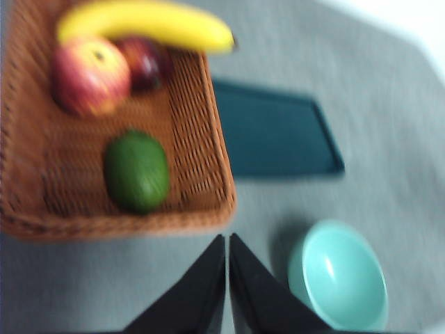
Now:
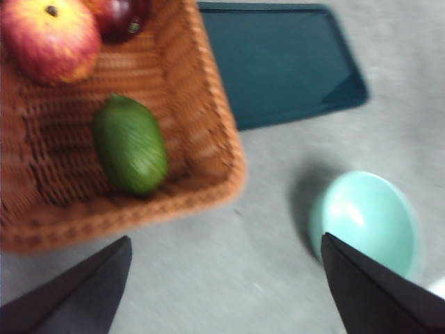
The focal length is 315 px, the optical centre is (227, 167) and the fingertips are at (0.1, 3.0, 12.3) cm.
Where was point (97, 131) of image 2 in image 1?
[114, 154]
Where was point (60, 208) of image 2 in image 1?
[60, 216]
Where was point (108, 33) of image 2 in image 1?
[137, 84]
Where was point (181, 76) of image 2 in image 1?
[188, 124]
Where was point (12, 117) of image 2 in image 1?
[39, 134]
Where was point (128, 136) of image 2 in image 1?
[141, 159]
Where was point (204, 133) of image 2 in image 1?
[202, 168]
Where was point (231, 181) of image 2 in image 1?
[222, 210]
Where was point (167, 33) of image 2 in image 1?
[182, 92]
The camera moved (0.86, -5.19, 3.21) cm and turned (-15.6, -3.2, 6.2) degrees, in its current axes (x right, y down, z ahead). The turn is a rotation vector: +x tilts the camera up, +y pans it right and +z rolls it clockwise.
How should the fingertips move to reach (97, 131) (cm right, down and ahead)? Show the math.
Same point in image 1: (114, 154)
Lens distortion: small
Corrected for the turn = (114, 154) rotated by (15.6, 3.2, -6.2) degrees = (124, 78)
Disparity in y = 78 - 131 = -53 px
Pixels from centre = 78 - 167 = -89 px
Depth = (focal length * move down - pixels from centre * move ahead) / disparity = (315 * (-5.19) - (-89) * 3.21) / (-53) = (-1634.85 - (-285.69)) / (-53) = -1349.16 / (-53) = 25.5 cm
Right of the camera = (x - centre x) * depth / focal length = (97 - 227) * 25.5 / 315 = -10.5 cm
Down from the camera = (y - centre y) * depth / focal length = (131 - 167) * 25.5 / 315 = -2.9 cm
Offset = (right, down, depth) - fingertips = (-10.5, -2.9, 25.5) - (0.1, 3.0, 12.3) = (-10.6, -5.9, 13.2) cm
Would the fingertips close on that exact spot? no
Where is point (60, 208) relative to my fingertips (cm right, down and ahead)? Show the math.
Same point in image 1: (60, 216)
Lens distortion: small
Corrected for the turn = (60, 216) rotated by (15.6, 3.2, -6.2) degrees = (85, 146)
Disparity in y = 146 - 208 = -62 px
Pixels from centre = 146 - 167 = -21 px
Depth = (focal length * move down - pixels from centre * move ahead) / disparity = (315 * (-5.19) - (-21) * 3.21) / (-62) = (-1634.85 - (-67.41)) / (-62) = -1567.44 / (-62) = 25.3 cm
Right of the camera = (x - centre x) * depth / focal length = (60 - 227) * 25.3 / 315 = -13.4 cm
Down from the camera = (y - centre y) * depth / focal length = (208 - 167) * 25.3 / 315 = 3.3 cm
Offset = (right, down, depth) - fingertips = (-13.4, 3.3, 25.3) - (0.1, 3.0, 12.3) = (-13.5, 0.3, 13.0) cm
Would the fingertips close on that exact spot? no
